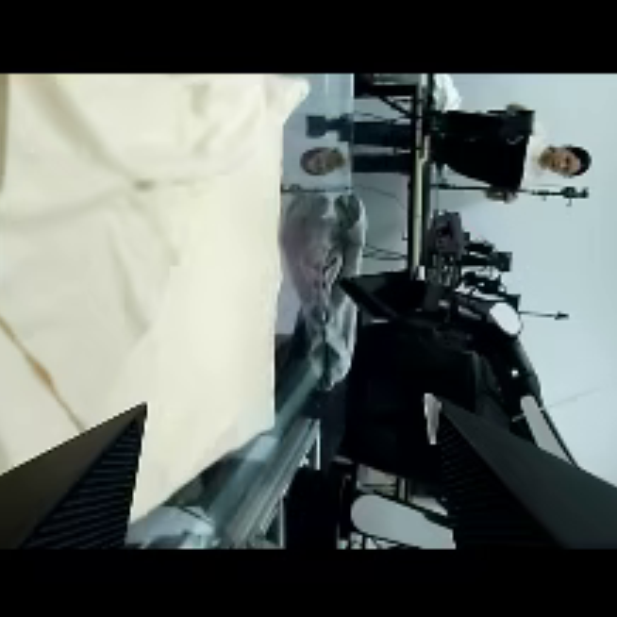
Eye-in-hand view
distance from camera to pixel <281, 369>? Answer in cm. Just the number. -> 93
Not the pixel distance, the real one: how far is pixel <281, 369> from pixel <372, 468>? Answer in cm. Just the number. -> 105
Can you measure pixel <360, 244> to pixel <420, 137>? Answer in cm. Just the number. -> 177
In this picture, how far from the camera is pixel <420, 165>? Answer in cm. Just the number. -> 272
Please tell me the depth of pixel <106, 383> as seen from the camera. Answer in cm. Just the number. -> 44
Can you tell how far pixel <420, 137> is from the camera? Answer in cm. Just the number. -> 271
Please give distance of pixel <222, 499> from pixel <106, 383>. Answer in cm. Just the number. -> 31
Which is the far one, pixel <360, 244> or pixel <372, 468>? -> pixel <372, 468>
